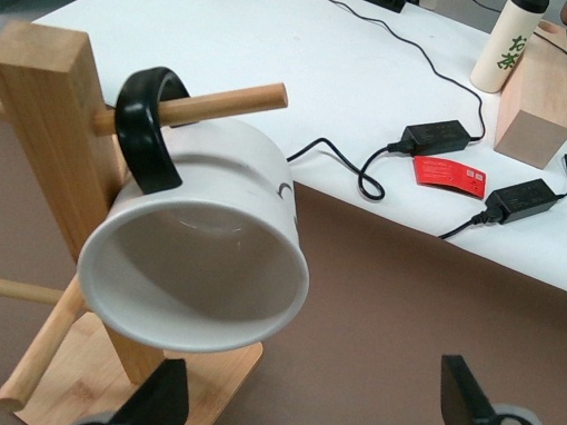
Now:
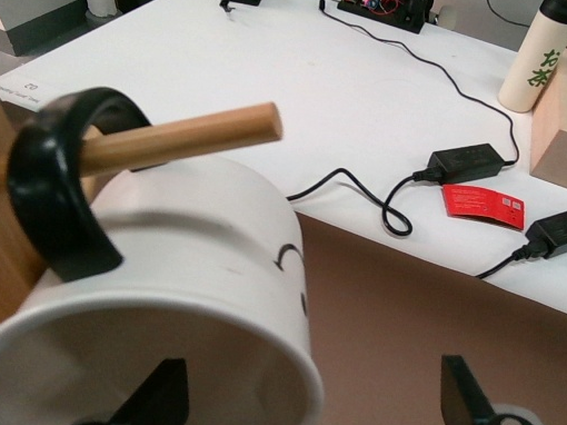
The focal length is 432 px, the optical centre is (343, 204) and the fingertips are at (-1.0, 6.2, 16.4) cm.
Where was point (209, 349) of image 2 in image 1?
[235, 247]
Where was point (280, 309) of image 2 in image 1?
[282, 219]
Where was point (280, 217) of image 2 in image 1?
[279, 164]
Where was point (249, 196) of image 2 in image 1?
[258, 147]
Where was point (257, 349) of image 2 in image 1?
[266, 245]
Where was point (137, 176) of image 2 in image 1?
[176, 130]
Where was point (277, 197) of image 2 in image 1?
[277, 150]
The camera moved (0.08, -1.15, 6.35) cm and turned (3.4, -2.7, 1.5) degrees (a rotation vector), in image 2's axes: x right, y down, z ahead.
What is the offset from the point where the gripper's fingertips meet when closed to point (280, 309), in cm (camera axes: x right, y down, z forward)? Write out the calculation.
In image 1: (282, 219)
Lens distortion: small
Corrected for the turn = (282, 219) rotated by (-3.4, 2.7, -1.5) degrees = (303, 246)
Disparity in y = 246 - 309 = -63 px
Pixels from centre = 246 - 204 = 42 px
Depth = (focal length * move down - pixels from centre * move ahead) / disparity = (432 * (-1.15) - 42 * 6.35) / (-63) = (-496.8 - 266.7) / (-63) = -763.5 / (-63) = 12.1 cm
Right of the camera = (x - centre x) * depth / focal length = (280 - 343) * 12.1 / 432 = -1.8 cm
Down from the camera = (y - centre y) * depth / focal length = (309 - 204) * 12.1 / 432 = 2.9 cm
Offset = (right, down, depth) - fingertips = (-1.8, 2.9, 12.1) - (-1.0, 6.2, 16.4) = (-0.8, -3.3, -4.3) cm
Would the fingertips close on that exact spot? no
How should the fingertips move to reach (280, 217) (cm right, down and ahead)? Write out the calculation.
In image 1: (279, 164)
Lens distortion: small
Corrected for the turn = (279, 164) rotated by (-3.4, 2.7, -1.5) degrees = (299, 191)
Disparity in y = 191 - 217 = -26 px
Pixels from centre = 191 - 204 = -13 px
Depth = (focal length * move down - pixels from centre * move ahead) / disparity = (432 * (-1.15) - (-13) * 6.35) / (-26) = (-496.8 - (-82.55)) / (-26) = -414.25 / (-26) = 15.9 cm
Right of the camera = (x - centre x) * depth / focal length = (280 - 343) * 15.9 / 432 = -2.3 cm
Down from the camera = (y - centre y) * depth / focal length = (217 - 204) * 15.9 / 432 = 0.5 cm
Offset = (right, down, depth) - fingertips = (-2.3, 0.5, 15.9) - (-1.0, 6.2, 16.4) = (-1.3, -5.7, -0.5) cm
Would the fingertips close on that exact spot? no
